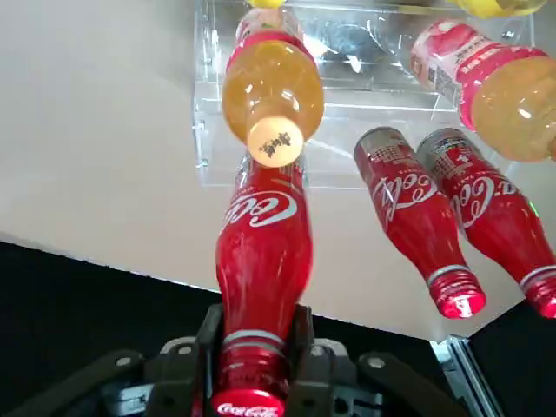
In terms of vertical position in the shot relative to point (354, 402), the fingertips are further up.
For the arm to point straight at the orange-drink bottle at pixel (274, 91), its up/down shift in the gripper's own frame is 0.11 meters up.
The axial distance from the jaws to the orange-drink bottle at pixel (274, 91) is 0.05 meters.
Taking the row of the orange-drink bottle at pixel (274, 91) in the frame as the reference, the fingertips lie below it.
